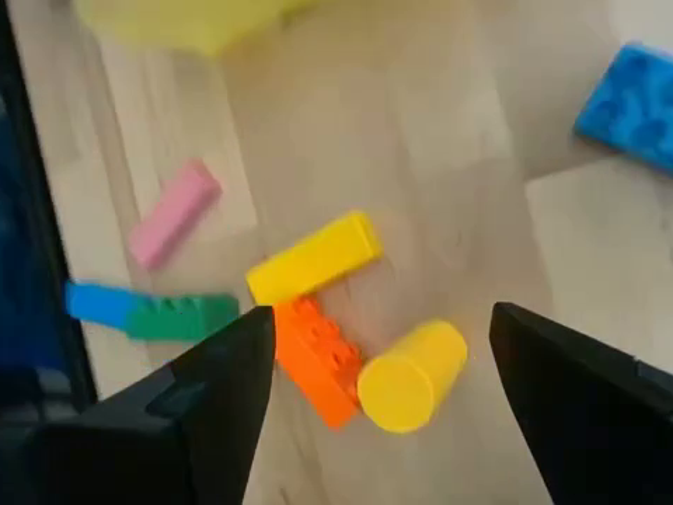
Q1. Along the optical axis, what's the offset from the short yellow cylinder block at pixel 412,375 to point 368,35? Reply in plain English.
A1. Subtracting the depth of the short yellow cylinder block at pixel 412,375 from that of point 368,35 gives 6.1cm.

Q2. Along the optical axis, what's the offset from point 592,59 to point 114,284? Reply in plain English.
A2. Subtracting the depth of point 592,59 from that of point 114,284 gives 14.3cm.

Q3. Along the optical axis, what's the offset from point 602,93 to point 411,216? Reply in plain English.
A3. Subtracting the depth of point 602,93 from that of point 411,216 gives 5.3cm.

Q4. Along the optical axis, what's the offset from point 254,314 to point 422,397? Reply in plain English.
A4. Subtracting the depth of point 254,314 from that of point 422,397 gives 6.1cm.

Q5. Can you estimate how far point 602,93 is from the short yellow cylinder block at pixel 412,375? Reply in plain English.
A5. The Euclidean distance from the short yellow cylinder block at pixel 412,375 to point 602,93 measures 12.3cm.

